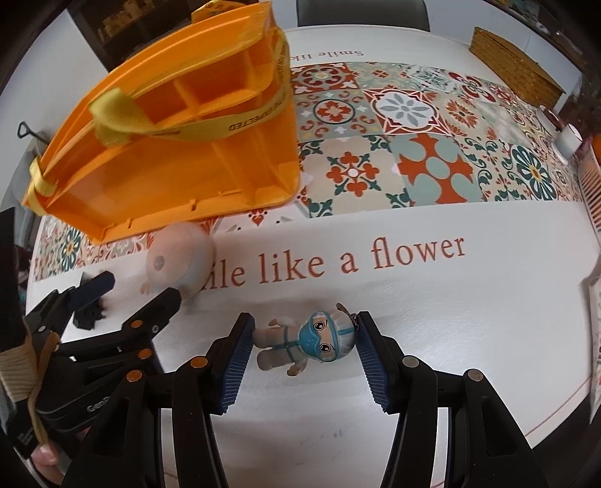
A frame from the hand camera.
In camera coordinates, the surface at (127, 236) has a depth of 216 mm.
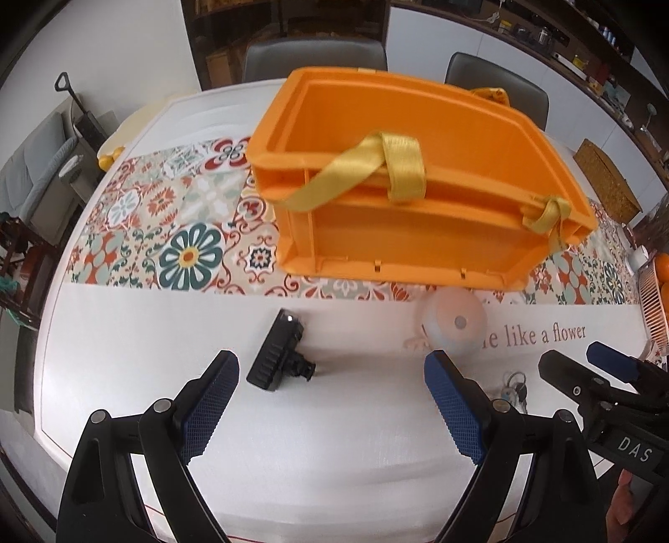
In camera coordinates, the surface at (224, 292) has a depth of 253 mm.
